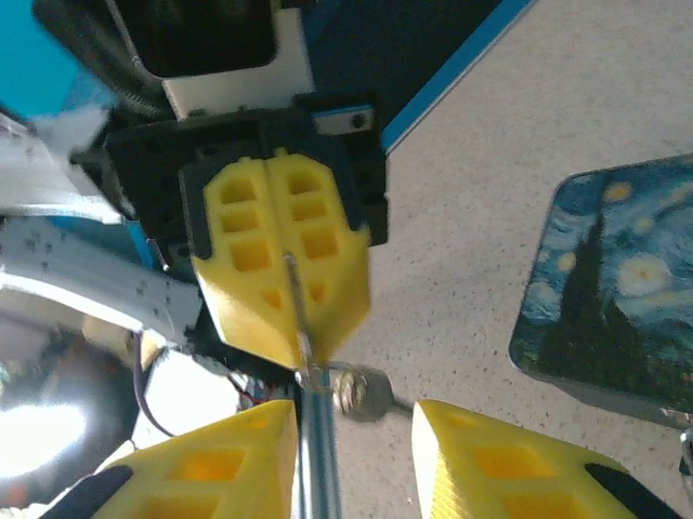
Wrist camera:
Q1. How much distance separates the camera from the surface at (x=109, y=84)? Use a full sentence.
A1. From the lens, the surface at (x=109, y=84) is about 21.2 cm away.

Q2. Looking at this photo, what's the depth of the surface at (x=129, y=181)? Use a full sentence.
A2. The distance from the camera to the surface at (x=129, y=181) comes out to 14.9 cm.

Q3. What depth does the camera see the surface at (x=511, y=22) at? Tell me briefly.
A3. The surface at (x=511, y=22) sits 55.4 cm from the camera.

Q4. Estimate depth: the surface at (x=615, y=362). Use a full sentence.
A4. Seen from the camera, the surface at (x=615, y=362) lies at a depth of 19.6 cm.

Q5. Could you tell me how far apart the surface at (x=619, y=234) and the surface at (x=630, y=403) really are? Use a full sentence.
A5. The surface at (x=619, y=234) and the surface at (x=630, y=403) sit about 8.6 cm from each other.

